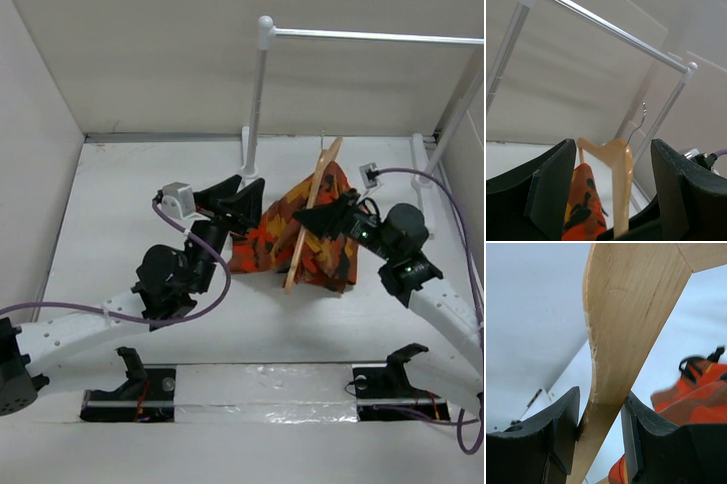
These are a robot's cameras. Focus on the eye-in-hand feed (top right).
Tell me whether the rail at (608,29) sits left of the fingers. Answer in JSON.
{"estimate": true}

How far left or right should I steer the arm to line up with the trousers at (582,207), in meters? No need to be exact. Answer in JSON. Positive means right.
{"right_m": -0.06}

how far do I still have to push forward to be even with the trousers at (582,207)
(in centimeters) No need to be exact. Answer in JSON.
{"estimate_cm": 3}

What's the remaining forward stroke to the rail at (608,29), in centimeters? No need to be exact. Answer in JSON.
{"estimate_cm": 35}

